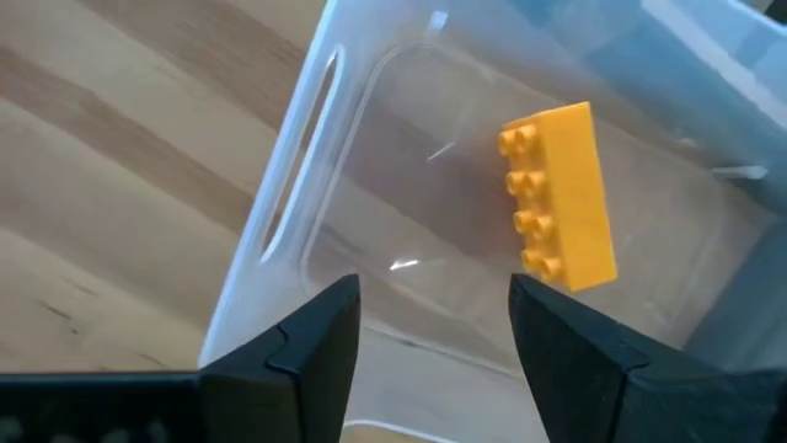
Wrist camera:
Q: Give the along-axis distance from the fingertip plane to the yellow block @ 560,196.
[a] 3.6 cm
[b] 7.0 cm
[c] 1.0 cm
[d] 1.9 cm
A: a
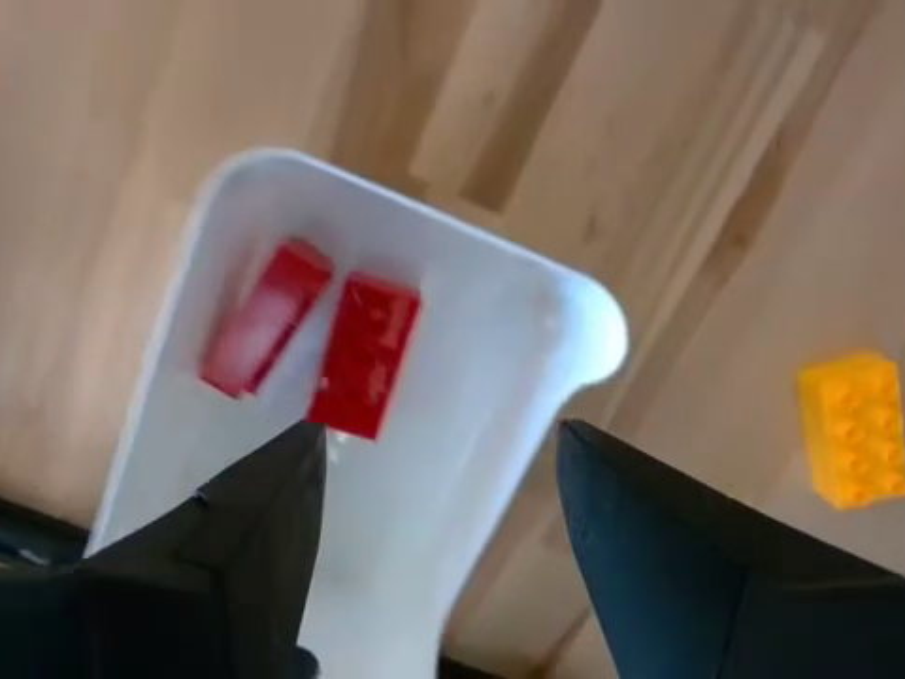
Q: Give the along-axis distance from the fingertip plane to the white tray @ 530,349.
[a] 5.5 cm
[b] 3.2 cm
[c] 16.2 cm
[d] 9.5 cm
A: c
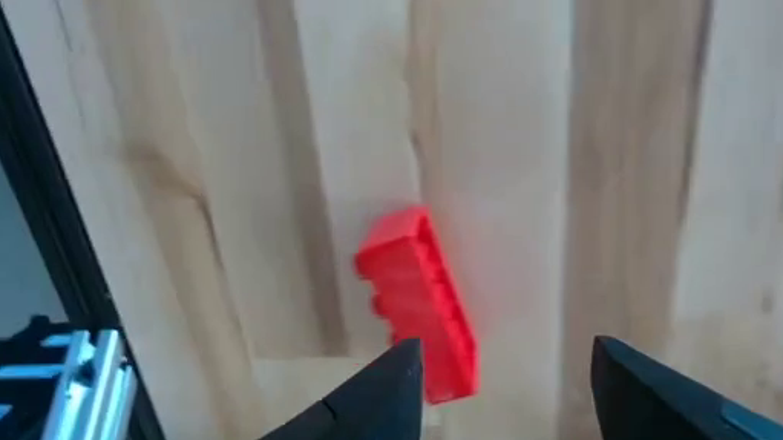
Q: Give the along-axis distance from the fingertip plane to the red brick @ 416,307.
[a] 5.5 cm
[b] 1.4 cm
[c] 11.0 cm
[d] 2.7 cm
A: a
